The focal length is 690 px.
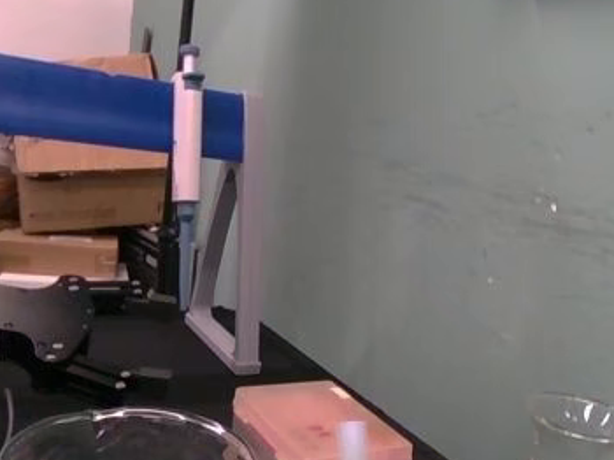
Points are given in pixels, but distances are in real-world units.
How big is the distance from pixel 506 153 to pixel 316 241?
1.664ft

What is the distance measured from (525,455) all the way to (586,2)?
539mm

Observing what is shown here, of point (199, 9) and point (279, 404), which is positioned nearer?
point (279, 404)

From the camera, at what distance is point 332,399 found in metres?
0.505

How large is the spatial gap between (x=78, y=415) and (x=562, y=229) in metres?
0.635

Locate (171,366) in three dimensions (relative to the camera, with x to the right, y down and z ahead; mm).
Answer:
(-132, 133, 678)

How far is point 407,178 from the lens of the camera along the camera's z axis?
1.055m

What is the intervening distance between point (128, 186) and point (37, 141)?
0.811ft

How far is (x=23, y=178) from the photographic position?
5.861 feet

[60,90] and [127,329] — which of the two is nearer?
[60,90]

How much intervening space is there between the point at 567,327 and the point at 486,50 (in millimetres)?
383

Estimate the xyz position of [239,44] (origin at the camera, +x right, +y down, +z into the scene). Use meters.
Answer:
(-0.158, -0.438, 1.673)

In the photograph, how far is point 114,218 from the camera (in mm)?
1886

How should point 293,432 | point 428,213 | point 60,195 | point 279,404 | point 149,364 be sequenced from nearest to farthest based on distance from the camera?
point 293,432 < point 279,404 < point 149,364 < point 428,213 < point 60,195

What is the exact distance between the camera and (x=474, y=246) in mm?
918

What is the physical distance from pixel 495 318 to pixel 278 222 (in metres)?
0.665

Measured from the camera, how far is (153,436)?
30.1 cm

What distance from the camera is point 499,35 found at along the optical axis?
0.894m

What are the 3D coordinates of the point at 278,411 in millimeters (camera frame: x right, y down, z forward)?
(-20, 126, 477)

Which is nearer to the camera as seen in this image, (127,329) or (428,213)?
(127,329)

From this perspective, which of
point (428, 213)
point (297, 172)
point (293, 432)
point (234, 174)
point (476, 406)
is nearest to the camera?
point (293, 432)

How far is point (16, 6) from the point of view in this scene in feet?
8.476

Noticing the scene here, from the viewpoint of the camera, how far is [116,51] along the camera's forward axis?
8.974 ft
